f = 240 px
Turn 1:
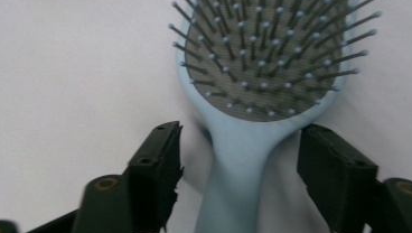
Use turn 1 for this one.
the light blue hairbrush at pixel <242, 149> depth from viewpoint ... 8.2 cm
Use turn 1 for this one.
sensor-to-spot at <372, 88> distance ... 10.7 cm
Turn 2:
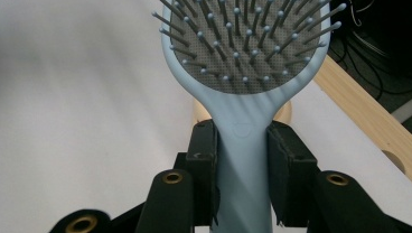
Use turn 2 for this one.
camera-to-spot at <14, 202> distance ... 26.5 cm
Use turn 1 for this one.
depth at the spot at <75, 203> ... 11.4 cm
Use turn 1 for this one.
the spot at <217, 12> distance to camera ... 7.9 cm
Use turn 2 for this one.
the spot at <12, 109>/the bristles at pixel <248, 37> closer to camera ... the bristles at pixel <248, 37>
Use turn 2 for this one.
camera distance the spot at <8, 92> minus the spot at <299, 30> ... 24.8 cm
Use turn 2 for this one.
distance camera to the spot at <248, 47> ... 8.6 cm
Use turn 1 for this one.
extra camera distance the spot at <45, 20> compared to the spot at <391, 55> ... 2.3 cm
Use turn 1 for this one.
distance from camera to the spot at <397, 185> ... 5.8 cm
